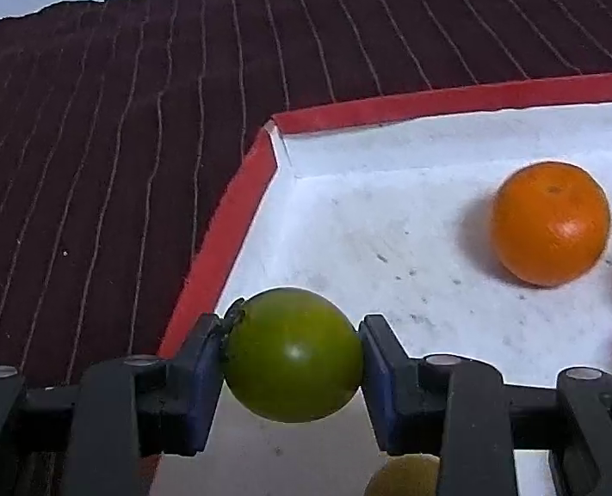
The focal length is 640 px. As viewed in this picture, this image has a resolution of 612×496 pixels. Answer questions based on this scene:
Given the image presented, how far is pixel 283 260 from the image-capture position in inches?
9.93

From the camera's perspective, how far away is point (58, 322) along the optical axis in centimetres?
26.3

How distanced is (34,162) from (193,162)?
4.65 inches

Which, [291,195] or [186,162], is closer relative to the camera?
[291,195]

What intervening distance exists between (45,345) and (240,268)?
9.4cm

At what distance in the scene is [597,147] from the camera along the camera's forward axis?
24.5 cm

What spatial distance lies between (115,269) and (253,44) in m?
0.193

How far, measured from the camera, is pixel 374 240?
24.9 cm

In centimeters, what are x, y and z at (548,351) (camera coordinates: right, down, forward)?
(7.8, 3.4, 19.5)

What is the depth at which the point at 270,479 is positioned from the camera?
189 millimetres

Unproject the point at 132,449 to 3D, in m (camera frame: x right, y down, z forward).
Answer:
(-0.022, 0.026, 0.077)

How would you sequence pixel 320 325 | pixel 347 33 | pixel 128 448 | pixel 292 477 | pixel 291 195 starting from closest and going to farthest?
pixel 128 448 < pixel 320 325 < pixel 292 477 < pixel 291 195 < pixel 347 33

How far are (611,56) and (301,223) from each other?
186 mm

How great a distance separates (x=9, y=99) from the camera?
0.444m

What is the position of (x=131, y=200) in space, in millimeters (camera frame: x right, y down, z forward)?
(-87, -23, 311)

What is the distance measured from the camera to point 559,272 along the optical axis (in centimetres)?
20.0

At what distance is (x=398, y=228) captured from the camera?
25.0 cm

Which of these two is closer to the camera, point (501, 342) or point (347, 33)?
point (501, 342)

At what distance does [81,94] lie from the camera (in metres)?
0.414

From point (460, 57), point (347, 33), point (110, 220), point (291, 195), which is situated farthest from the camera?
point (347, 33)

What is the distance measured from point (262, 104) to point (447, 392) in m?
0.266

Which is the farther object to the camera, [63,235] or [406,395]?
[63,235]

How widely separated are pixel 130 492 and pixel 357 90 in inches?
11.31
